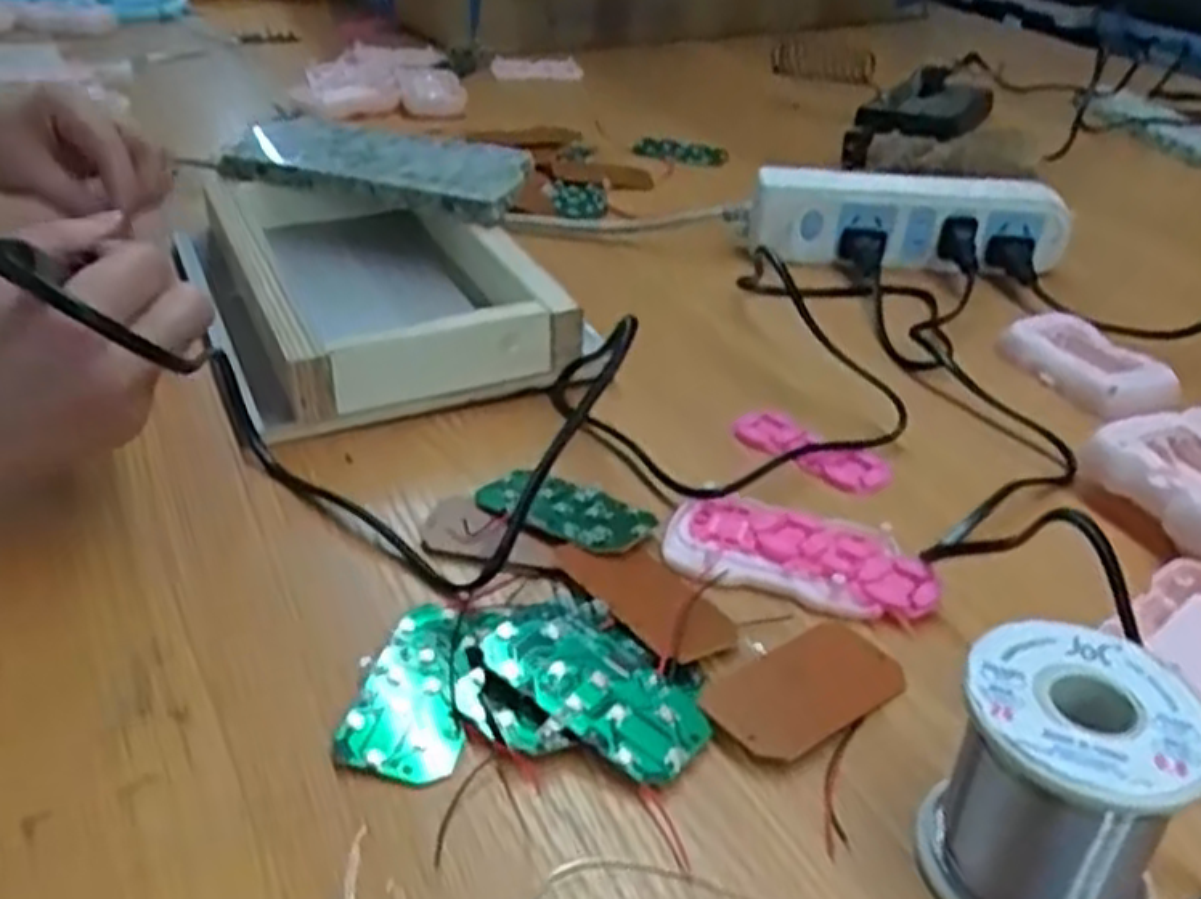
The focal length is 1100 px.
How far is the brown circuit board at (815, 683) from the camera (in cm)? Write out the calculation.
Edge pixels: (728, 734), (887, 653)
True span ≈ 5.9 cm
Span in pixels = √((887 - 728)² + (734 - 653)²) = 178 px
Distance from the camera = focal length × true span / span in pixels = 1100 × 5.9 / 178 = 36.5 cm
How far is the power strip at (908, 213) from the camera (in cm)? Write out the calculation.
Edge pixels: (749, 211), (1072, 230)
True span ≈ 19.8 cm
Span in pixels = √((1072 - 749)² + (230 - 211)²) = 324 px
Distance from the camera = focal length × true span / span in pixels = 1100 × 19.8 / 324 = 67.2 cm
